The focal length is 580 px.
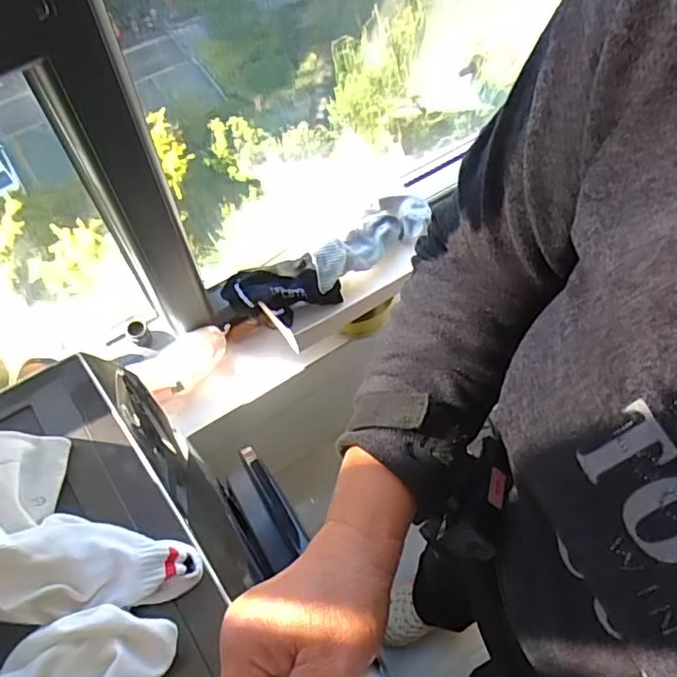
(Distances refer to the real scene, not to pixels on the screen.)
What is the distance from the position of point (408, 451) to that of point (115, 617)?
214 mm

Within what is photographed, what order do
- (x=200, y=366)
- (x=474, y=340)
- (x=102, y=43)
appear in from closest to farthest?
(x=474, y=340), (x=102, y=43), (x=200, y=366)

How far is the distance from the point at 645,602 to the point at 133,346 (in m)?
0.78

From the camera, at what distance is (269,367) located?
2.941ft

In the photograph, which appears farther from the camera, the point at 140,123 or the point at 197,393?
the point at 197,393

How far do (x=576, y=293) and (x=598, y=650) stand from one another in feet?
0.53

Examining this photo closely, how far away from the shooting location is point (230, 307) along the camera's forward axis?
2.901 feet

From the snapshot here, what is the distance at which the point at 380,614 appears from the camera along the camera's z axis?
266 mm

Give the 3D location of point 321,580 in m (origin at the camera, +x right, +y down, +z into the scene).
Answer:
(-0.008, 0.117, 0.270)

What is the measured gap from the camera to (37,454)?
0.44 m

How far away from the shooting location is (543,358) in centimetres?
25.8

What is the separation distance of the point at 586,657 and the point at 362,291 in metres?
0.65

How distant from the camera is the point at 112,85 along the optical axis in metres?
0.51

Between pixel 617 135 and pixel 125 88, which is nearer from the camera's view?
pixel 617 135

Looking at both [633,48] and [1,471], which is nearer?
[633,48]

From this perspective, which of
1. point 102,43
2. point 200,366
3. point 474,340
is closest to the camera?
point 474,340

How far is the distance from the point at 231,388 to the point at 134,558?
50.0cm

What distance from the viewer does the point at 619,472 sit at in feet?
0.69

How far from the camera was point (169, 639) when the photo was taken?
0.36 meters

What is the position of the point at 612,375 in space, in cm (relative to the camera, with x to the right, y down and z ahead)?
(10.3, 1.4, 21.7)

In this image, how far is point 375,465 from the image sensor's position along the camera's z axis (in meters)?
0.30

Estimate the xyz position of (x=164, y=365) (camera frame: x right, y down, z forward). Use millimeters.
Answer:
(-254, 41, 845)

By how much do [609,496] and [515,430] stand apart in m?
0.05
